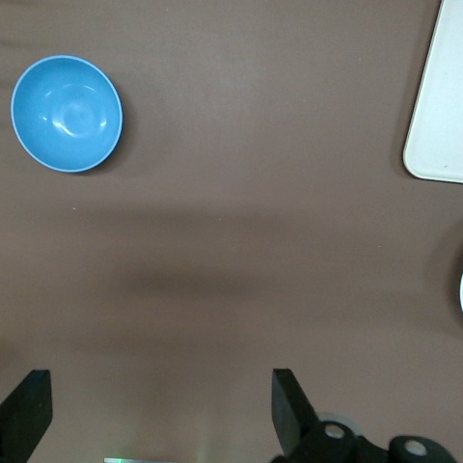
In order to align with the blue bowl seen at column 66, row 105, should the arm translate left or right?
left

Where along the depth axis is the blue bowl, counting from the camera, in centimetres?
47.7

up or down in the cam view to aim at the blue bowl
up

